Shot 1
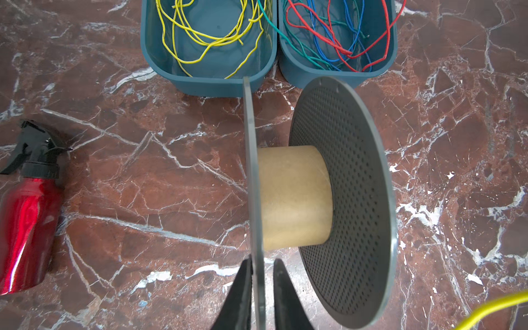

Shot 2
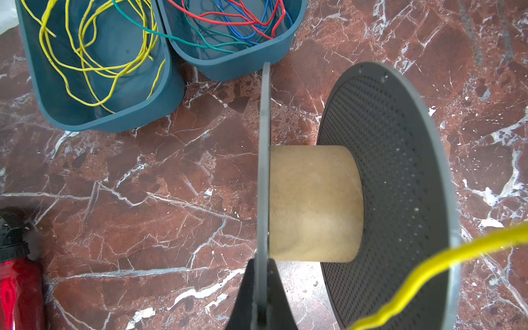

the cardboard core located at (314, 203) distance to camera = 12.2 cm
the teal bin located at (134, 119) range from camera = 23.6 cm
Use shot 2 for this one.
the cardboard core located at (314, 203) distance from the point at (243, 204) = 15.6 cm
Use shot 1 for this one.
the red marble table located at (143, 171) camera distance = 26.8 cm
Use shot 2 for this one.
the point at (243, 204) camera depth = 26.3 cm
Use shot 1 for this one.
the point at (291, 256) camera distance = 27.5 cm
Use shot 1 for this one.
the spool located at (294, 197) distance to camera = 13.5 cm
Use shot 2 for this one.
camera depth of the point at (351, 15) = 27.2 cm
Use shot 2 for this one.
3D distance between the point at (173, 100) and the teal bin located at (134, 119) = 5.3 cm
